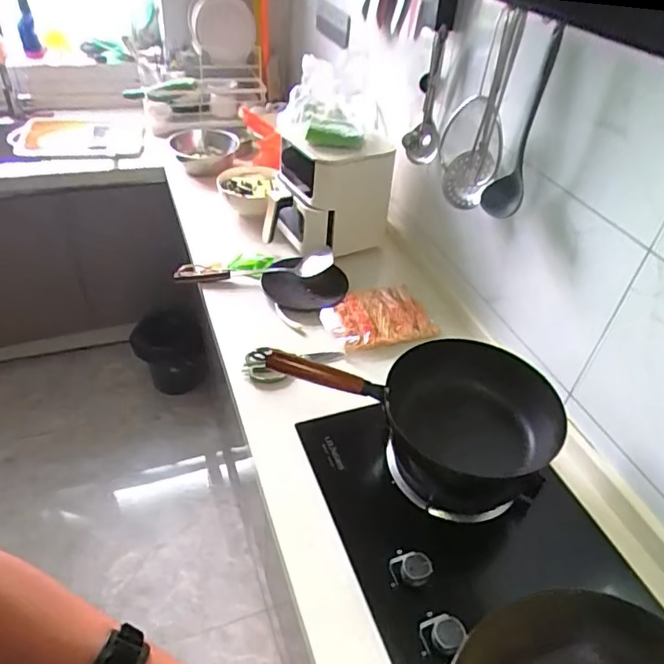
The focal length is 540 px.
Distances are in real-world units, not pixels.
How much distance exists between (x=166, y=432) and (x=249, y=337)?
1.05m

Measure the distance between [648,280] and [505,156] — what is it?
1.248 feet

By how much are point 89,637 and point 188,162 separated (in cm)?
150.1

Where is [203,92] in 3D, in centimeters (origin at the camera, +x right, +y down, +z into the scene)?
(-41.6, -77.7, 173.6)

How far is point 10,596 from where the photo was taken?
0.41m

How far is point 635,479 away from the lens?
889 millimetres

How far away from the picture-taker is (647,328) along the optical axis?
841mm

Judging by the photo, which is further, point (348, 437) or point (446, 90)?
point (446, 90)

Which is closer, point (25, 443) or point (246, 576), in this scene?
point (246, 576)

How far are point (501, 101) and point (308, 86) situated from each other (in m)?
0.44

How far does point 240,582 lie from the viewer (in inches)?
62.49

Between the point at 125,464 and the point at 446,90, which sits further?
the point at 125,464

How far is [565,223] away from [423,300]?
1.648 ft

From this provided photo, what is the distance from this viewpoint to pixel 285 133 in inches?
54.37

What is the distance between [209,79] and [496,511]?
1546mm

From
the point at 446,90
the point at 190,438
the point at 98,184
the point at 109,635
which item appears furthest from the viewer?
the point at 190,438

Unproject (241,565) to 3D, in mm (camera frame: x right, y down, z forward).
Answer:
(-275, 708, 1626)

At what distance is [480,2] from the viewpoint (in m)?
1.09

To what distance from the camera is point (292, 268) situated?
4.451 feet

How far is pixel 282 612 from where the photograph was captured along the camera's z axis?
1539 millimetres

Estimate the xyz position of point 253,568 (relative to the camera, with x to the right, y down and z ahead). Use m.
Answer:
(-0.238, 0.713, 1.614)

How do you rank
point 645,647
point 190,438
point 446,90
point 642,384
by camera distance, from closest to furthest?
point 645,647 < point 642,384 < point 446,90 < point 190,438

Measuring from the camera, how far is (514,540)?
96.7cm
